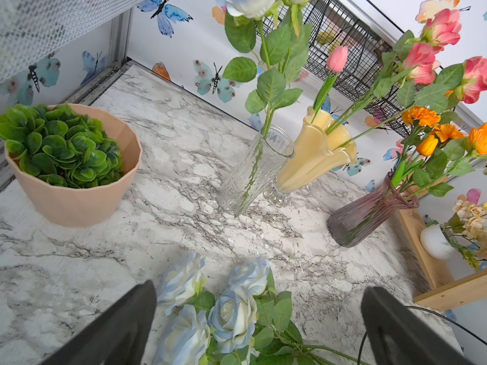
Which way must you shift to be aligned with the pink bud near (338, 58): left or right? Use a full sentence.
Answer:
Relative to the gripper, the pink bud near (338, 58) is on the right.
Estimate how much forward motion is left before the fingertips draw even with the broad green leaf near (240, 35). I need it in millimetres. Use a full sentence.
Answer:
The approach-axis offset between the TCP and the broad green leaf near (240, 35) is 257 millimetres.
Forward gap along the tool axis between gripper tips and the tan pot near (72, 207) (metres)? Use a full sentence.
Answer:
The approach-axis offset between the TCP and the tan pot near (72, 207) is 0.167 metres.
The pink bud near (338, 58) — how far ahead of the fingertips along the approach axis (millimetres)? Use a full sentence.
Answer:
Measured along the approach axis, the fingertips are short of the pink bud near (338, 58) by 412 millimetres.
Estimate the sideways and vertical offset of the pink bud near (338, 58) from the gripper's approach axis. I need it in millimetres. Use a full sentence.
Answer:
The sideways and vertical offset from the gripper's axis to the pink bud near (338, 58) is 155 millimetres to the right and 72 millimetres up.
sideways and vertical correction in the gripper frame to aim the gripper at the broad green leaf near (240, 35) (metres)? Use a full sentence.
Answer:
The sideways and vertical offset from the gripper's axis to the broad green leaf near (240, 35) is 0.022 metres to the left and 0.101 metres up.
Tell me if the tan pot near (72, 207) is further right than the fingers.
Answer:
No.
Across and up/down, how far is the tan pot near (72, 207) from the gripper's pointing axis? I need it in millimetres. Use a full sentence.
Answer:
The in-plane displacement from the gripper axis to the tan pot near (72, 207) amounts to 233 millimetres to the left and 79 millimetres down.
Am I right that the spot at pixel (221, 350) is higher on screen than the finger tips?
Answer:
No.
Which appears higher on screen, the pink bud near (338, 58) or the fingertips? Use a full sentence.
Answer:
The pink bud near (338, 58) is higher in the shot.
